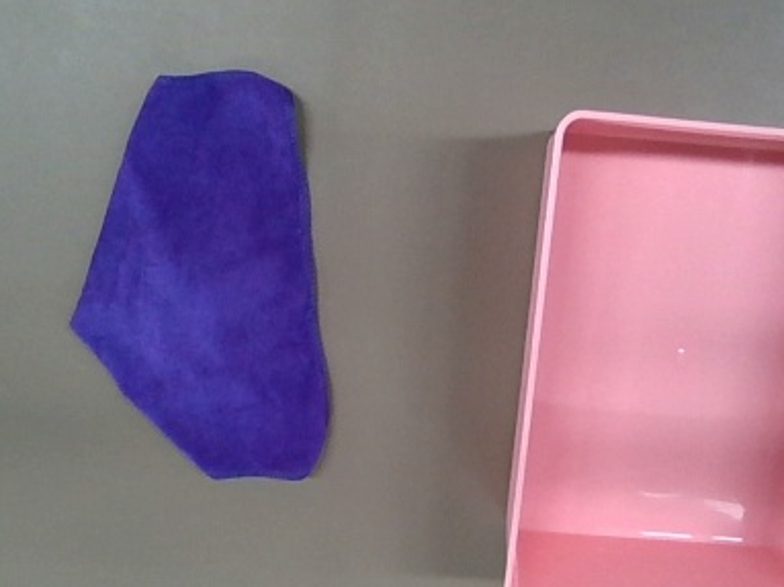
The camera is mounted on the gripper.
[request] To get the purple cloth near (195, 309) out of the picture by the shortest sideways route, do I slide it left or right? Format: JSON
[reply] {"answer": "left"}
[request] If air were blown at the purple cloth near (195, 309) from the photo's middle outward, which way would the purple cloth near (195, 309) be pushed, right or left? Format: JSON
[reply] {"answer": "left"}
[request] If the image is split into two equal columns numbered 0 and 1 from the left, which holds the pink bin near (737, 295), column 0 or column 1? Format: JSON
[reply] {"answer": "column 1"}
